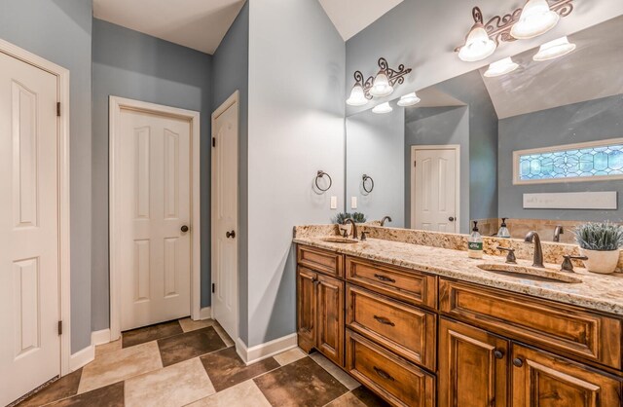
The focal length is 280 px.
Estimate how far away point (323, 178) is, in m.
2.473
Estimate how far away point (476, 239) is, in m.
1.583
